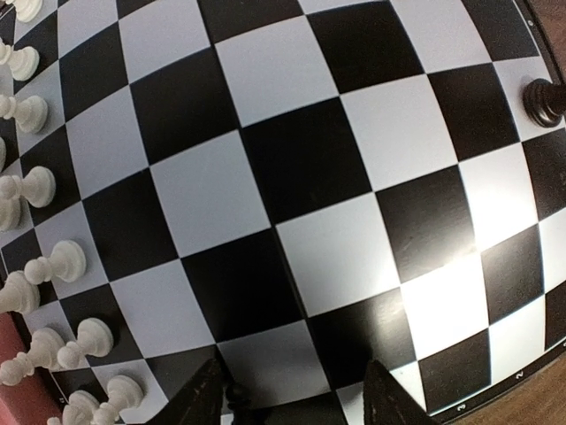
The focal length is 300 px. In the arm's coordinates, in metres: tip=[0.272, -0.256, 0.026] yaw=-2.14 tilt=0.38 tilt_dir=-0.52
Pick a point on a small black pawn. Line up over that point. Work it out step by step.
Small black pawn: at (541, 111)
Going straight down, the gripper lands at: (294, 373)
Offset right in the picture: about 0.092 m
Offset up in the picture: about 0.094 m
Picture right, in the arm's axes = (cos(yaw), sin(yaw)) = (cos(-2.14), sin(-2.14)) = (-0.539, -0.842)
Picture up, in the arm's axes = (-sin(yaw), cos(yaw)) = (0.842, -0.539)
Move = offset right * picture right + offset up * picture up = 0.092 * (-0.539, -0.842) + 0.094 * (0.842, -0.539) = (0.030, -0.128) m
Goal = tip + move = (0.272, -0.256) + (0.030, -0.128) = (0.302, -0.384) m
Length of the move = sqrt(0.030^2 + (-0.128)^2) = 0.131 m
Lined up to begin with (within 0.02 m)? 0.131 >= 0.02, so no
